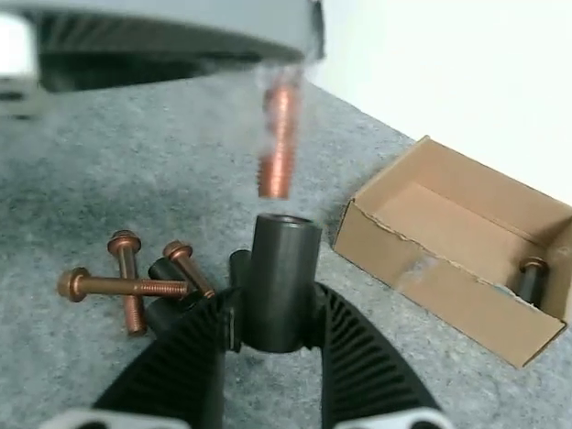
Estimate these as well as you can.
Prompt: From the viewpoint of this shot, is the black sleeve located at (280, 292) under 3 in away? Reply YES or NO.
Response: NO.

Prompt: Calculate the distance from the black sleeve located at (280, 292) to point (72, 226). Measure in inches.
Response: It comes to 8.9 in.

Prompt: What's the depth to point (72, 226) in inches?
Response: It's roughly 11.3 in from the lens.

Prompt: Say the depth of point (183, 304). Measure in inches.
Response: Roughly 9.8 in.

